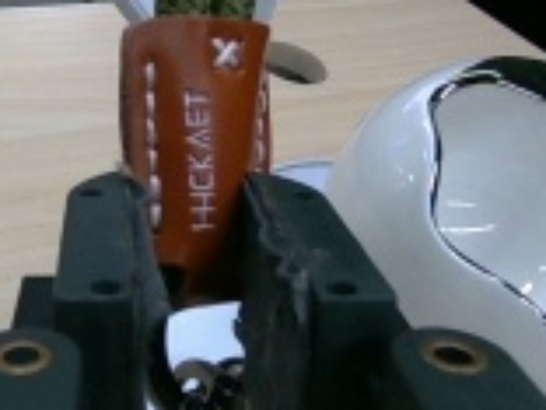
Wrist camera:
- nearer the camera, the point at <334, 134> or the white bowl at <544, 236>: The white bowl at <544, 236>
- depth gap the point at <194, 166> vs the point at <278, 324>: 20 mm
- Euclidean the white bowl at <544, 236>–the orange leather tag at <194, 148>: 265 mm
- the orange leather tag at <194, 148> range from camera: 106 mm
